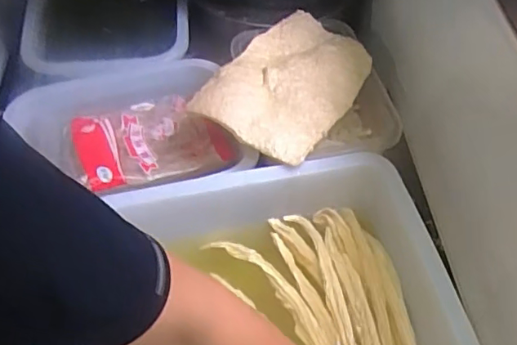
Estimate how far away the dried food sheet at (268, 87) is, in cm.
72.4
